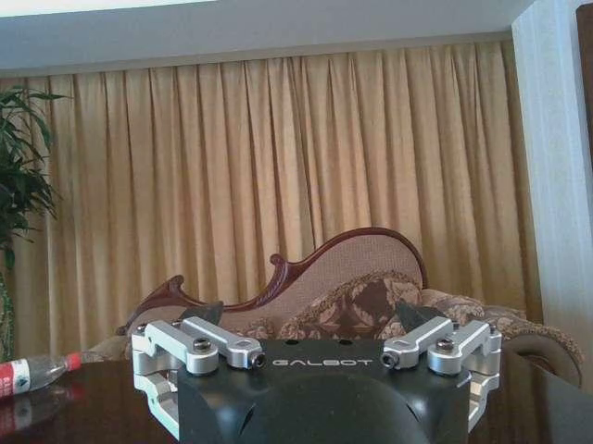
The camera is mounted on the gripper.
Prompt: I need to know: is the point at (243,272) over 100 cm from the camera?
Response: yes

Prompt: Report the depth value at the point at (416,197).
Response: approx. 254.0 cm

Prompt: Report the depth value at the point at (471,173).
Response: approx. 254.2 cm

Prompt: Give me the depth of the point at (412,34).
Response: approx. 230.7 cm

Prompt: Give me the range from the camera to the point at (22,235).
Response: approx. 240.1 cm

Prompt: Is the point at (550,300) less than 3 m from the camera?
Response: yes

